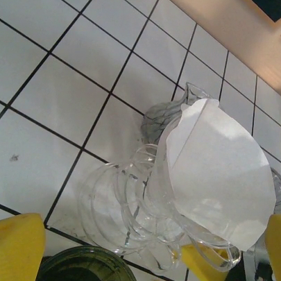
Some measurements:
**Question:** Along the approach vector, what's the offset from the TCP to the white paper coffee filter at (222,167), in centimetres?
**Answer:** 12.7

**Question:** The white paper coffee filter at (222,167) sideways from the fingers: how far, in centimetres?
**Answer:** right by 5.9

